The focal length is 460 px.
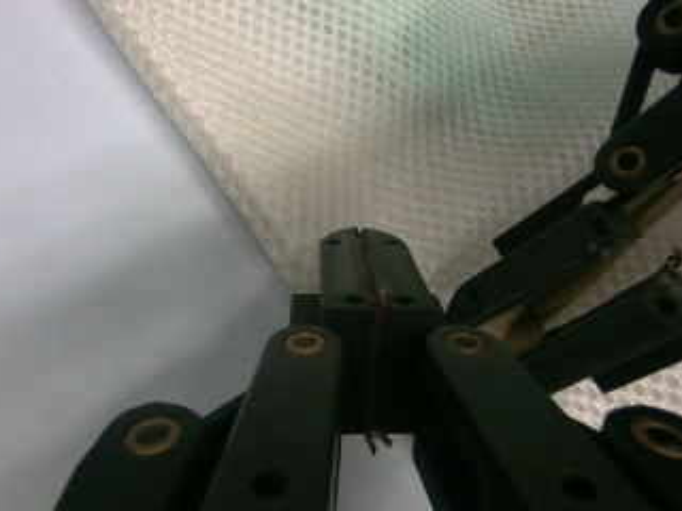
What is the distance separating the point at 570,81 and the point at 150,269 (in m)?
0.147

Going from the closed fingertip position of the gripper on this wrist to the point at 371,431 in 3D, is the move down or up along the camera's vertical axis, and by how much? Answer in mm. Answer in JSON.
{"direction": "down", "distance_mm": 22}

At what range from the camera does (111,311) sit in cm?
10.1

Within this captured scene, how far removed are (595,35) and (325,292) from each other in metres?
0.158

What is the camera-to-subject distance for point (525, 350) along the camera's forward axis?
0.093 meters

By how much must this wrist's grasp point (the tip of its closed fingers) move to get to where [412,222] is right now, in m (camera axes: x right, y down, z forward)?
(0.016, -0.017, 0.014)

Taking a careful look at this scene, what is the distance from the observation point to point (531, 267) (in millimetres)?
88

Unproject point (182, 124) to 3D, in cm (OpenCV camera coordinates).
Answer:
(-4.3, -3.5, 12.2)

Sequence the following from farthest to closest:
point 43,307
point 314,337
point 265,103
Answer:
point 265,103 > point 43,307 > point 314,337

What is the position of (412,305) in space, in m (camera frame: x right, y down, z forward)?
(0.011, 0.008, 0.075)

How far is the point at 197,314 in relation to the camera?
0.106 metres

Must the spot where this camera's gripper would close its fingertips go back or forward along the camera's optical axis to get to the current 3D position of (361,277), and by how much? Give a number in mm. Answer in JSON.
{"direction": "back", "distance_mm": 31}

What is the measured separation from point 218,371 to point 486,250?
3.01 inches

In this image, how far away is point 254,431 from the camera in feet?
0.176

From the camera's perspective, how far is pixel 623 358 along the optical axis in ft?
0.278

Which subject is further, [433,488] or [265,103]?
[265,103]

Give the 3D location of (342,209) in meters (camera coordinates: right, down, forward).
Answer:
(0.000, -0.012, 0.124)

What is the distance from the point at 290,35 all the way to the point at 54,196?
8.2 centimetres

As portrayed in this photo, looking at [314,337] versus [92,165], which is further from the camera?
[92,165]

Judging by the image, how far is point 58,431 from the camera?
89 mm

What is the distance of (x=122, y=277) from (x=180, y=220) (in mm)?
20

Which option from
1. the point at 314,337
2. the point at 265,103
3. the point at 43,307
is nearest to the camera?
the point at 314,337

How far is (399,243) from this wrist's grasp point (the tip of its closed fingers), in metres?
0.023

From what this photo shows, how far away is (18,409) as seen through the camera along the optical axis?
8.9cm

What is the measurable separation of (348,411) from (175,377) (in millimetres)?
43

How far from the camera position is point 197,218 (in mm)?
116

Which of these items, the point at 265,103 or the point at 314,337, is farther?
the point at 265,103
